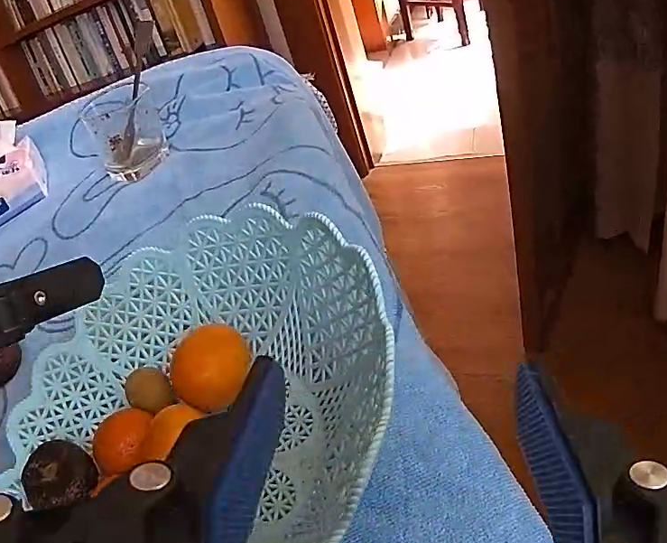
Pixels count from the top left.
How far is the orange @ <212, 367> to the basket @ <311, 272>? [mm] 65 mm
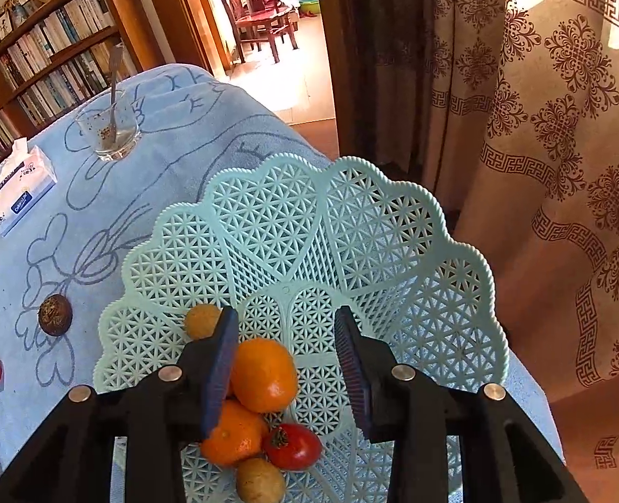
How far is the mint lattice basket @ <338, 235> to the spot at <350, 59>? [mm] 599 mm
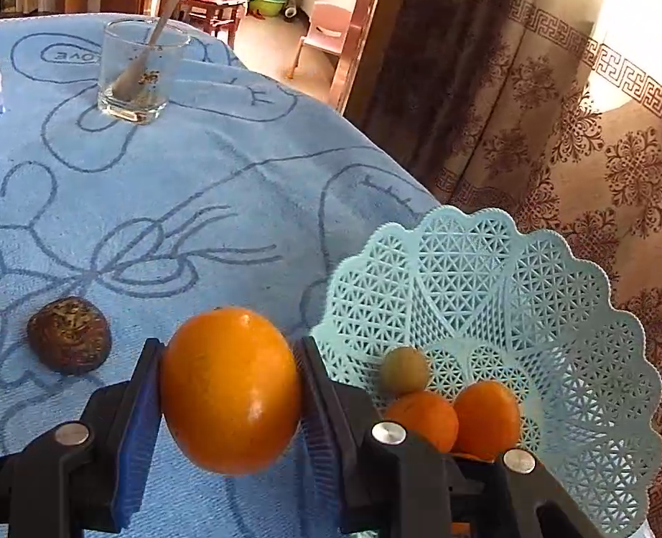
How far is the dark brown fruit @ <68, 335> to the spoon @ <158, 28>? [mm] 287 mm
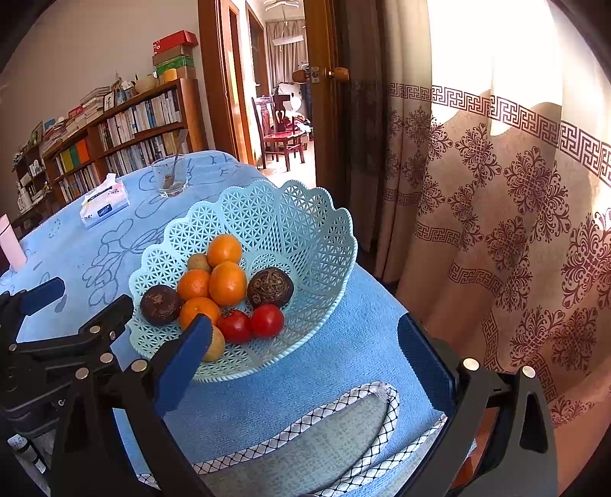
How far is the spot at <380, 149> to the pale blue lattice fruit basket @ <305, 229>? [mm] 872 mm
